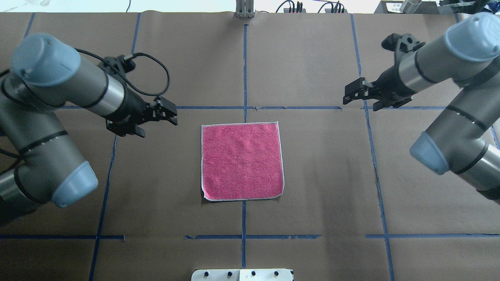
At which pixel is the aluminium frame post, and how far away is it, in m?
(244, 9), 0.992 m
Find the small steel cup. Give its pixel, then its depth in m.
(408, 6), 1.079 m
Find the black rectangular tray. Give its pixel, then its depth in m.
(384, 7), 1.110 m
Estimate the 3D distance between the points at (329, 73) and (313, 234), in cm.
53.7
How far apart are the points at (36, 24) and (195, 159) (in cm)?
82.4
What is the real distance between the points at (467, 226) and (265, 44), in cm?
84.1
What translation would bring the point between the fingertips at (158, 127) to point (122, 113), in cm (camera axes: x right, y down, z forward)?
-1.7, -2.0, -15.9
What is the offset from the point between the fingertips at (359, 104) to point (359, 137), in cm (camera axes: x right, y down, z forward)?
5.6, 8.8, 13.9
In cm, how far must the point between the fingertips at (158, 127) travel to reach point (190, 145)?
18.0
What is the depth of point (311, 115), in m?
0.891
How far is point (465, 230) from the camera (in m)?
0.767
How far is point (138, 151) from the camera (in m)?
0.845
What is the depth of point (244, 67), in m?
0.951
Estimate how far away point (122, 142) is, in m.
0.851
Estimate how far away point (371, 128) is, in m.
0.871
